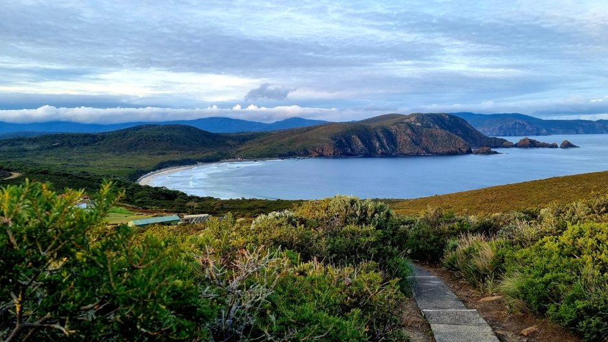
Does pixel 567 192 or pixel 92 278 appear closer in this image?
pixel 92 278

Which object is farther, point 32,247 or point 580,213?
point 580,213

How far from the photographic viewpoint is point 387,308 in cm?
434

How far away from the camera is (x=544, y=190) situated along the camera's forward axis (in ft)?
98.1

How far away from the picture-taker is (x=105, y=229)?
2.36m

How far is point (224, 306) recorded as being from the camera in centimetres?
301

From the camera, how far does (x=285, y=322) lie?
127 inches

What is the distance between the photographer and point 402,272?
7.33m

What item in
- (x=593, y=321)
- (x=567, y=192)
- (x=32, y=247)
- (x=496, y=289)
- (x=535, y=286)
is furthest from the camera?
(x=567, y=192)

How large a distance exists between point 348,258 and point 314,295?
3.51 m

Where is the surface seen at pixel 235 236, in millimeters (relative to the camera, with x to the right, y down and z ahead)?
(-1066, 1030, 6280)

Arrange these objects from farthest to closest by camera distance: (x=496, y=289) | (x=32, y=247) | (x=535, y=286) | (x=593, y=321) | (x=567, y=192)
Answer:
(x=567, y=192) > (x=496, y=289) > (x=535, y=286) > (x=593, y=321) > (x=32, y=247)

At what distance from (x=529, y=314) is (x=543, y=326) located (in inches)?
15.4

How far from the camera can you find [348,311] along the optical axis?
13.9 feet

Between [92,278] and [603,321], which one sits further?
[603,321]

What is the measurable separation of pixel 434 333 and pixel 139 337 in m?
4.13

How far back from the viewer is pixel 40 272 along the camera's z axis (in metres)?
1.94

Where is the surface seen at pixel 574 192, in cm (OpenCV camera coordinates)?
(1814, 147, 2643)

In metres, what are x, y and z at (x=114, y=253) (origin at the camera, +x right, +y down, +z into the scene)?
(-0.95, 0.42, 2.04)

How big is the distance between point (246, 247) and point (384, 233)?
14.3ft

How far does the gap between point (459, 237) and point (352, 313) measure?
7.21 meters

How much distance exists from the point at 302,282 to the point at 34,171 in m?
91.1

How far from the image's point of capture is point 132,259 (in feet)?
6.71
